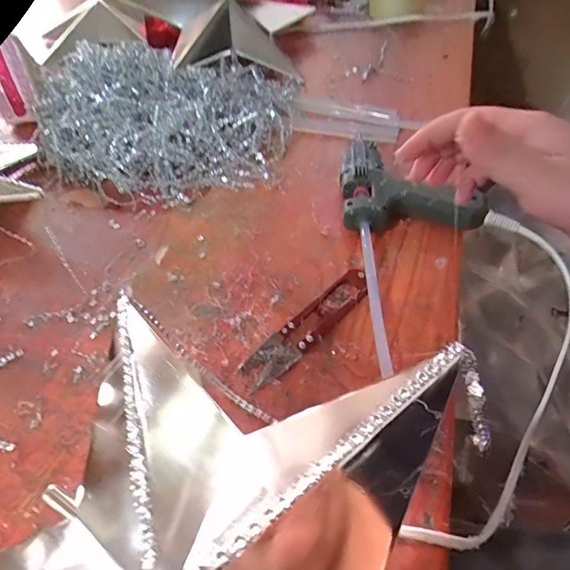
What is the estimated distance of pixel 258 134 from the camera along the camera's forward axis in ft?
1.45

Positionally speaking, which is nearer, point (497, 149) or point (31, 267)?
point (497, 149)

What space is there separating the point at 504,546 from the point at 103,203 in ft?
1.41

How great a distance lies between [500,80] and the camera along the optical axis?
0.88m

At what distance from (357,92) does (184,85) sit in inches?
7.83

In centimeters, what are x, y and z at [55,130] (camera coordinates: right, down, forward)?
(-22.8, -15.4, 44.3)

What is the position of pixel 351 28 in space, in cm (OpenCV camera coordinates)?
(9.1, -35.3, 61.2)

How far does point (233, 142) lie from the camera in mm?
436

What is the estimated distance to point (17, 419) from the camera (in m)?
0.27

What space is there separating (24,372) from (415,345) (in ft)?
0.85

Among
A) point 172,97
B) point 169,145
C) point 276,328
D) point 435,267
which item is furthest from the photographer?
point 172,97

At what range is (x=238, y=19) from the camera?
53.6 cm

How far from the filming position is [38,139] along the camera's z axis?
44.3 centimetres

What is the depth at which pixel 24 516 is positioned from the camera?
0.781ft

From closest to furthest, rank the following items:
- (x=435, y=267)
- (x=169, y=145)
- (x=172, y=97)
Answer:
(x=435, y=267) < (x=169, y=145) < (x=172, y=97)

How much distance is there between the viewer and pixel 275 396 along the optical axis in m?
0.28

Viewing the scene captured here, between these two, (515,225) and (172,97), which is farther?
(172,97)

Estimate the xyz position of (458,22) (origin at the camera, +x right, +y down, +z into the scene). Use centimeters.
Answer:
(21.8, -33.0, 56.1)

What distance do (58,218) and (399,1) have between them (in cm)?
54.4

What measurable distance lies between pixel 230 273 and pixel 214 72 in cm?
27.5

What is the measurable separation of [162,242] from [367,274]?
0.17 meters

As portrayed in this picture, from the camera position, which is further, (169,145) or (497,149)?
(169,145)

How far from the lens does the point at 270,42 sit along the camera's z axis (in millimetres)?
554
